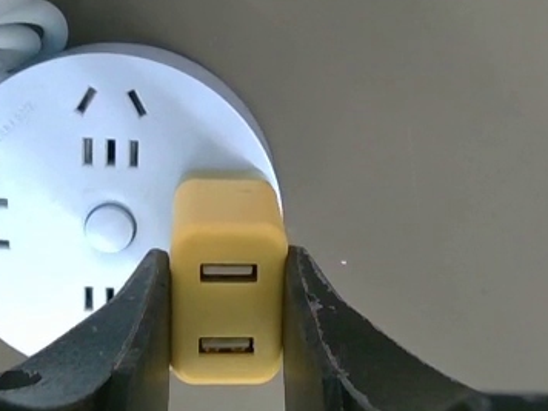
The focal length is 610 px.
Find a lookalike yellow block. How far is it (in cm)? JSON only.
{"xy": [228, 251], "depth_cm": 12.7}
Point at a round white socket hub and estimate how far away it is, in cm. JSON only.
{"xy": [65, 167], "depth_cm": 16.4}
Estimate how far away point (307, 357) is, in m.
0.09
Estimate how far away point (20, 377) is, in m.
0.07
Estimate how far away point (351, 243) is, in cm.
20.4
